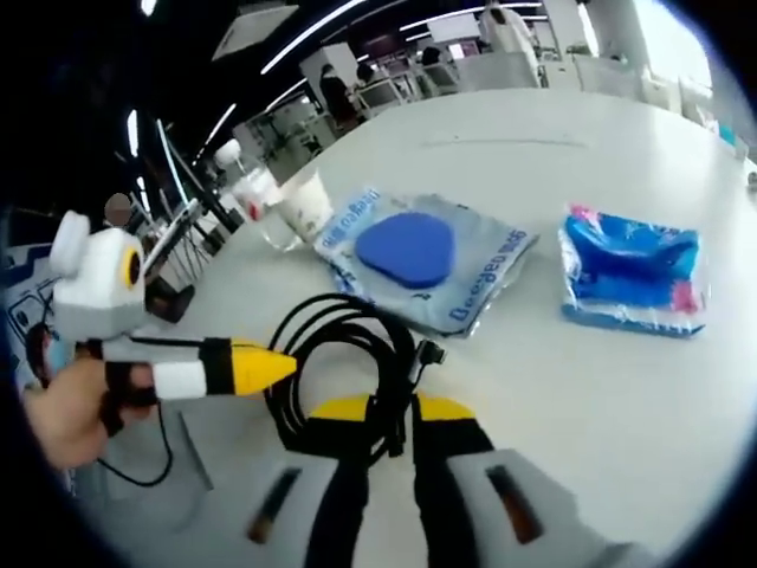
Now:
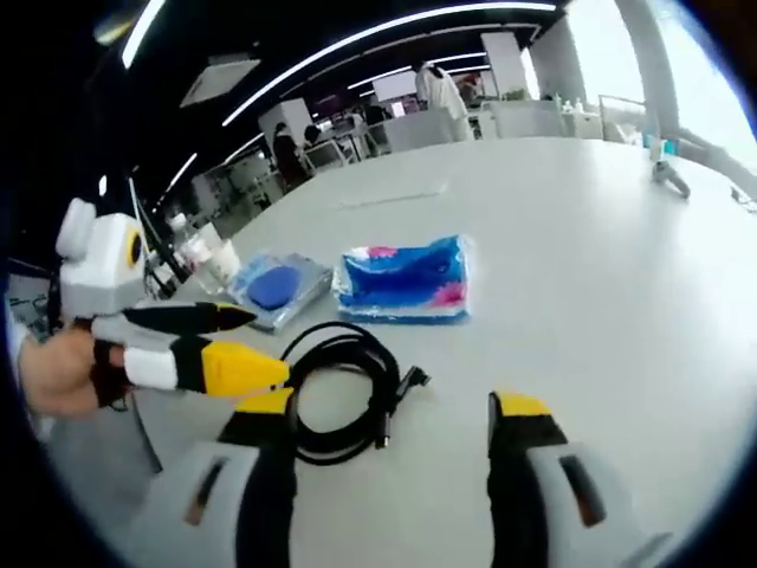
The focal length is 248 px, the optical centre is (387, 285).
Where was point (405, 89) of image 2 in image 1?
[463, 31]
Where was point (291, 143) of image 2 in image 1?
[341, 85]
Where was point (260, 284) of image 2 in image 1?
[380, 238]
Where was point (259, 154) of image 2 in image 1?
[303, 99]
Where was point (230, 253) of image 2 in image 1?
[316, 192]
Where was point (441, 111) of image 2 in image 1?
[513, 54]
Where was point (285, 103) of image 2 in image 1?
[328, 48]
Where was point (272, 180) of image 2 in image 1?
[321, 122]
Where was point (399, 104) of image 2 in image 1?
[457, 46]
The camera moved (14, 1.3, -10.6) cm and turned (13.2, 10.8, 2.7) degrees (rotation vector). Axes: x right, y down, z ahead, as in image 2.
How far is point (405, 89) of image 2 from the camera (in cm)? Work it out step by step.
Same point in image 1: (463, 31)
Lens distortion: too large to triangulate
Depth ≈ 244.9 cm
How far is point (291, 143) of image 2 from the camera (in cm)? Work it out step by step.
Same point in image 1: (341, 85)
Lens distortion: too large to triangulate
Depth ≈ 295.2 cm
